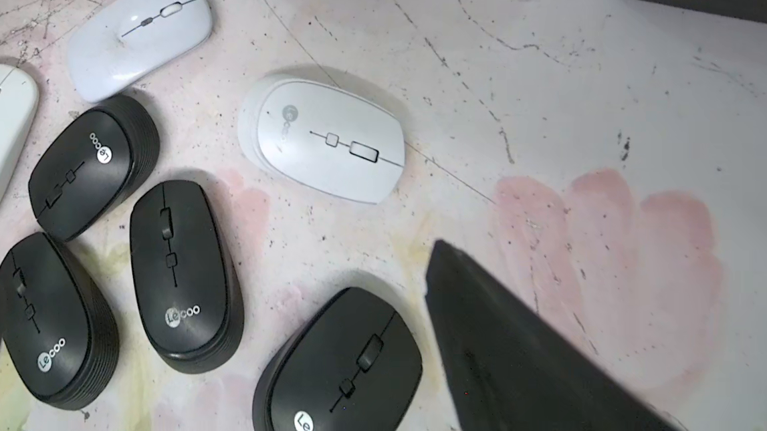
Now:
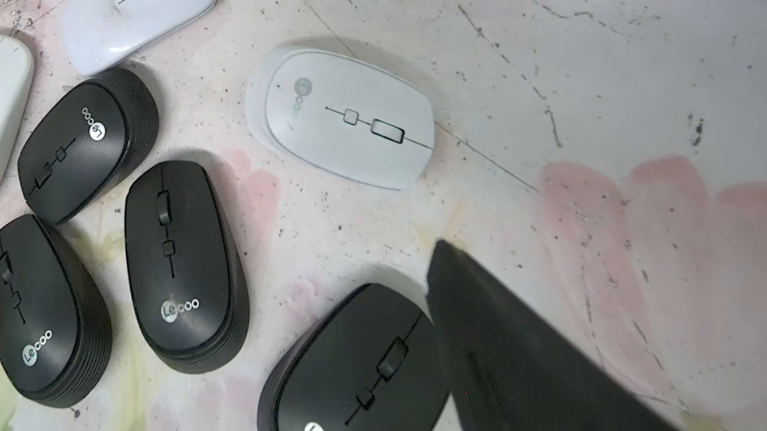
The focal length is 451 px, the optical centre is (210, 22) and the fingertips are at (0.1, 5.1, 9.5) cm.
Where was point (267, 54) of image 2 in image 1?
[257, 82]
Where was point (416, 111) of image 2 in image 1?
[389, 133]
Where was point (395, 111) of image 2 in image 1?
[371, 133]
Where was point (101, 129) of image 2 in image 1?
[108, 153]
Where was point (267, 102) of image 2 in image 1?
[258, 127]
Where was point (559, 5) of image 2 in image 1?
[511, 38]
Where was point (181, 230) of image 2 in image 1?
[182, 243]
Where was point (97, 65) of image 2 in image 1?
[102, 92]
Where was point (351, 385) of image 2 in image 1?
[335, 377]
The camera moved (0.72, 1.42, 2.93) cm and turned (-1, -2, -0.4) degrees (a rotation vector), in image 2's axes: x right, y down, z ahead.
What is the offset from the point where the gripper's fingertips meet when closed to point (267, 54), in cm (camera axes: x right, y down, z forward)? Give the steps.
In image 1: (257, 82)
Lens distortion: small, but non-square pixels can throw off triangulation
Depth by eye ≈ 26.7 cm
Right of the camera ≈ 3.4 cm
Down from the camera ≈ 1.7 cm
From the fingertips = (right, down, depth) − fingertips = (3.4, 1.7, 26.7) − (0.1, 5.1, 9.5) = (3.3, -3.4, 17.2) cm
Would closing now pinch that exact spot? no
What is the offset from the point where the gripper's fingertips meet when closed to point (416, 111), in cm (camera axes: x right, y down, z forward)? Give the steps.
In image 1: (389, 133)
Lens distortion: small, but non-square pixels can throw off triangulation
Depth by eye ≈ 23.0 cm
Right of the camera ≈ 10.5 cm
Down from the camera ≈ 4.2 cm
From the fingertips = (right, down, depth) − fingertips = (10.5, 4.2, 23.0) − (0.1, 5.1, 9.5) = (10.4, -0.9, 13.5) cm
Would closing now pinch that exact spot? no
